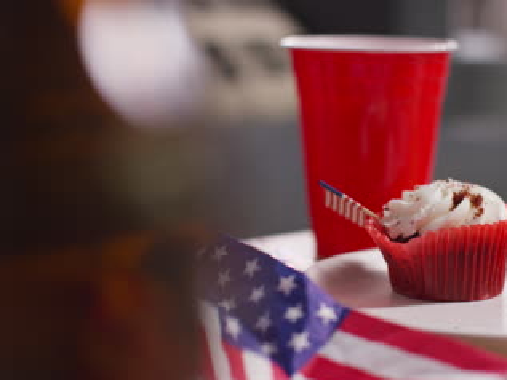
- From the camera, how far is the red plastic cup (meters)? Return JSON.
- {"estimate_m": 0.755}
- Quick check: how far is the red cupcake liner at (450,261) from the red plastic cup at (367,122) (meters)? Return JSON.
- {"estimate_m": 0.139}
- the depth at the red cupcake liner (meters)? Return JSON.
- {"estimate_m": 0.643}
